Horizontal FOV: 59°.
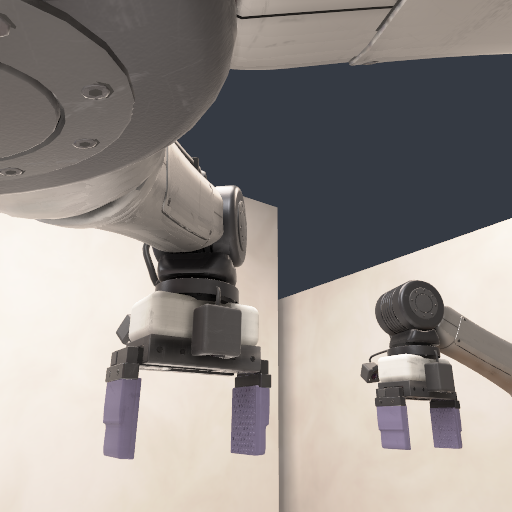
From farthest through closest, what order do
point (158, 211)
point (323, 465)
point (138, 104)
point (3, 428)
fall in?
point (323, 465), point (3, 428), point (158, 211), point (138, 104)

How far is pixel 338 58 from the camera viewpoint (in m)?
0.112

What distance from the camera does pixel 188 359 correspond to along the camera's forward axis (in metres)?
0.331

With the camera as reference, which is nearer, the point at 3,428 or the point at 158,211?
the point at 158,211

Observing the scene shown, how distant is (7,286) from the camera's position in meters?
2.128

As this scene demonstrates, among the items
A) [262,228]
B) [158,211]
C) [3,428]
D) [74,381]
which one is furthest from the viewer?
[262,228]

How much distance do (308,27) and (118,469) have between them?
95.72 inches

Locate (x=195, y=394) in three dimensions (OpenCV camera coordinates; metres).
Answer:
(-0.334, 0.765, 2.500)

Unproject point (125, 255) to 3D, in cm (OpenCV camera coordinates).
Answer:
(-72.1, -0.3, 250.3)

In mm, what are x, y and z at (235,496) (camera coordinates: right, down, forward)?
(-111, 1307, 2462)

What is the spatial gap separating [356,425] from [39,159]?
2.487 m

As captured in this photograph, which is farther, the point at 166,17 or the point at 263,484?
the point at 263,484

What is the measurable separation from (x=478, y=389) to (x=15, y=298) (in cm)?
209.1

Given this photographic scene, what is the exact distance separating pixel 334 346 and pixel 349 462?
606 millimetres

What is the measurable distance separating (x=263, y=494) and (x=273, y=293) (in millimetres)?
1190

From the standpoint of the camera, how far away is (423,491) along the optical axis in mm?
1959

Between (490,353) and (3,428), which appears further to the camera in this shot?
(3,428)

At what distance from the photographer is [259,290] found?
2.954 meters

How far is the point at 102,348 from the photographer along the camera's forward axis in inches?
90.19

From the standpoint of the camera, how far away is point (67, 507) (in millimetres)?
2010

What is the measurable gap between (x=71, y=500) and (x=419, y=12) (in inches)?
94.62

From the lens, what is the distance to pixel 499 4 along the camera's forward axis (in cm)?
10.1

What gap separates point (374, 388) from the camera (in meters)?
2.295
